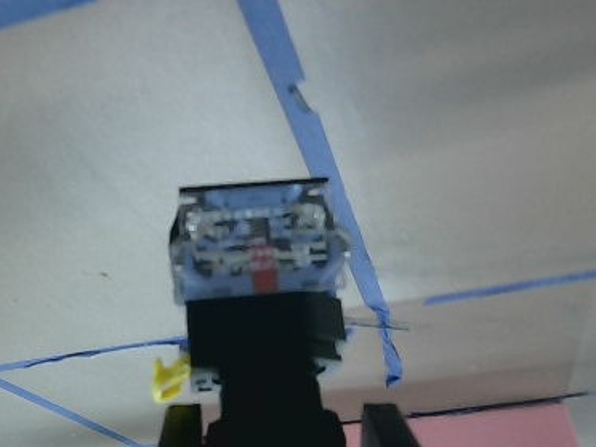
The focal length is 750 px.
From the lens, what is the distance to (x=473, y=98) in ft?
0.872

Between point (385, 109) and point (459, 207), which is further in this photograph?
point (459, 207)

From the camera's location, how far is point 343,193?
0.307m

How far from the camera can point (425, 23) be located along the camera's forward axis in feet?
0.758

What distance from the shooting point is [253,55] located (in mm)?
232

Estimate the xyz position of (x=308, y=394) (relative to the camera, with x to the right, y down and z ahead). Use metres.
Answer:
(0.002, 0.034, 0.146)

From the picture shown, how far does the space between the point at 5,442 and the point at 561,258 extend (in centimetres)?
42.8

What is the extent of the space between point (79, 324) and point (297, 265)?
26.4 centimetres

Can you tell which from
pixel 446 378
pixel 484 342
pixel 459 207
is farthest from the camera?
pixel 446 378

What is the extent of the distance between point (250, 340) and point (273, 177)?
148mm

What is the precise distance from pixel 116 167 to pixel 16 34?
0.234 feet

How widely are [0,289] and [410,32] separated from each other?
0.730 ft

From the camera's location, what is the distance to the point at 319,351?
150 millimetres

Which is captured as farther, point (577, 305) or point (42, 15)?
point (577, 305)

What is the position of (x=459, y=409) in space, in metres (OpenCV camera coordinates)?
(0.129, 0.150, 0.611)

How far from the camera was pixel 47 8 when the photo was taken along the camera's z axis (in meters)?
0.204

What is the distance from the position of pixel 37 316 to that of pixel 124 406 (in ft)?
0.542

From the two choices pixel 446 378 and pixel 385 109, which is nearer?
pixel 385 109

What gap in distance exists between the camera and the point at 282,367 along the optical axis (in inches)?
5.81

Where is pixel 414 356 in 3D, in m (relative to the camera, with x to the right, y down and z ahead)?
(0.075, 0.087, 0.495)

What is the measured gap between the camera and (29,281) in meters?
0.338

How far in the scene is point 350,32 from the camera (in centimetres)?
23.0

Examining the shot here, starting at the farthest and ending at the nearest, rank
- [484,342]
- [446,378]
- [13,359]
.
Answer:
[446,378] > [484,342] > [13,359]
